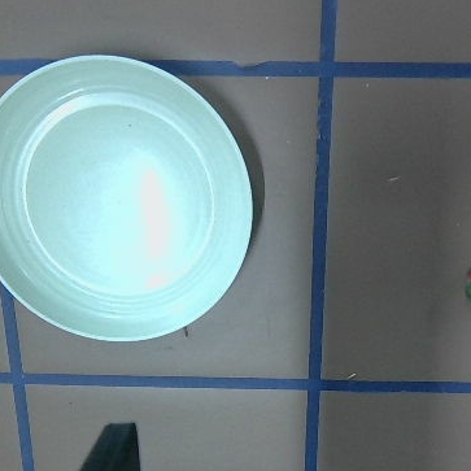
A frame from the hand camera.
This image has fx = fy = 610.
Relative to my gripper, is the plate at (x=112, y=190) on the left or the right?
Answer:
left
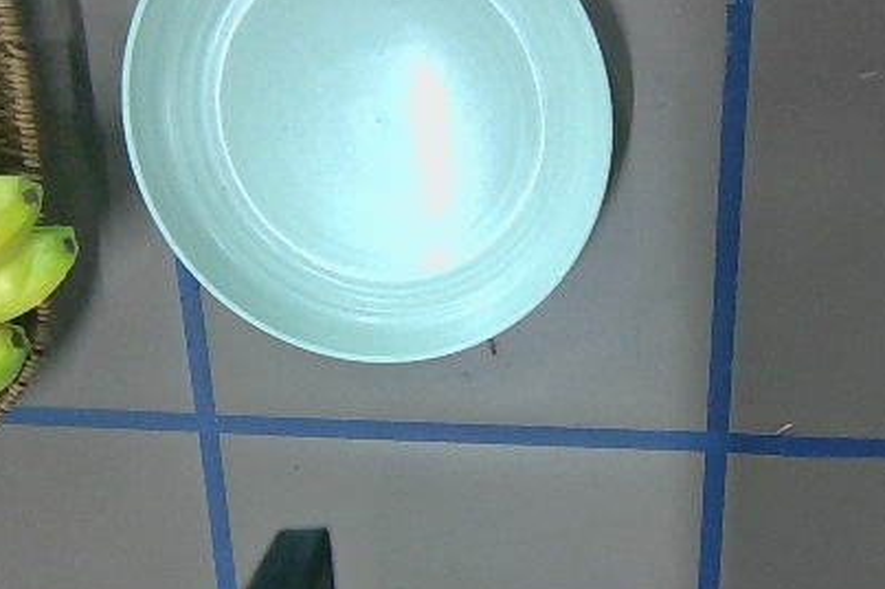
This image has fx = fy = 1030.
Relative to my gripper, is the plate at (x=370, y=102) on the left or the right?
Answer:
left
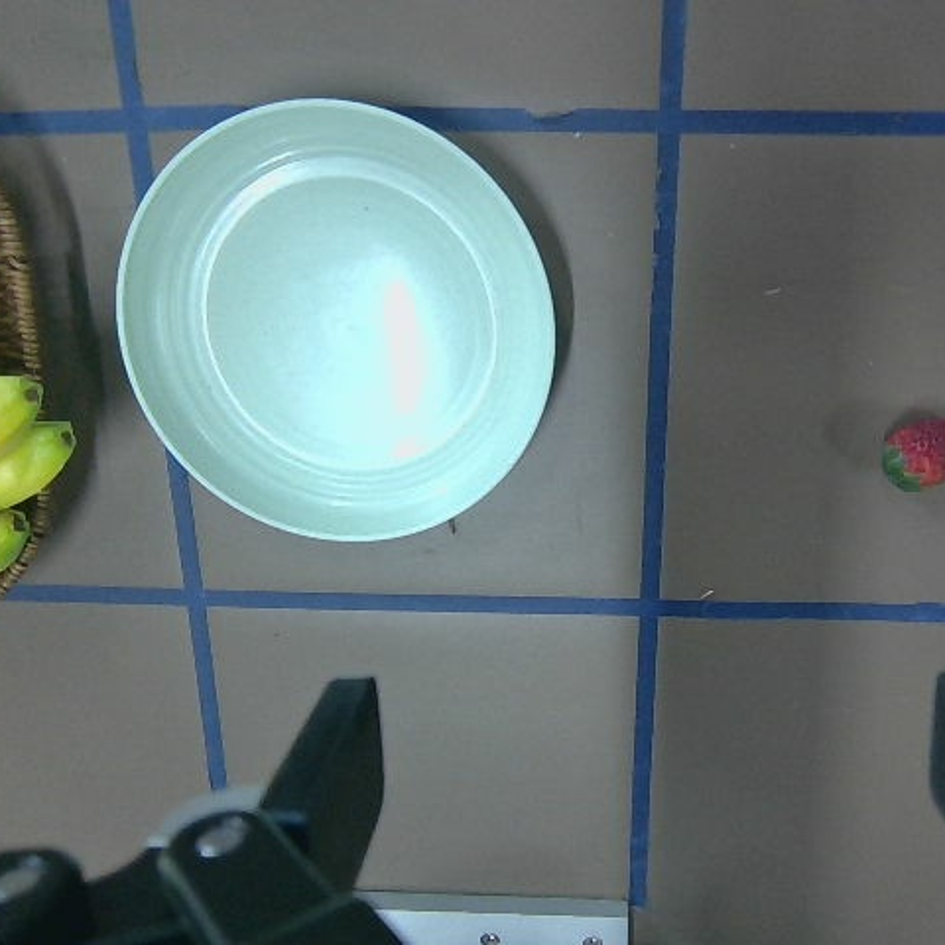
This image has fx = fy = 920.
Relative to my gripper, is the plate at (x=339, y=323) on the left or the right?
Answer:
left
